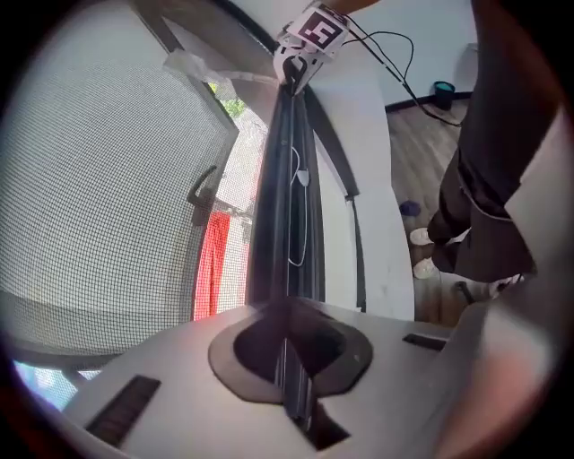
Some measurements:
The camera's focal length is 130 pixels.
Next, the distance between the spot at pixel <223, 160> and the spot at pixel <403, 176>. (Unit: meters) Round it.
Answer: 1.27 meters
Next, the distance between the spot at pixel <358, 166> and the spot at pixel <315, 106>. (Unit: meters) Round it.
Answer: 0.45 meters
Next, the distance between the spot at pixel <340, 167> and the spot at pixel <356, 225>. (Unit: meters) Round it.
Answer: 0.43 meters
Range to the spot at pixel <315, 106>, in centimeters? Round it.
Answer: 44 centimeters
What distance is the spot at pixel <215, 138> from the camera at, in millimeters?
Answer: 423 millimeters
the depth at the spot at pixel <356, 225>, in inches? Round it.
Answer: 37 inches
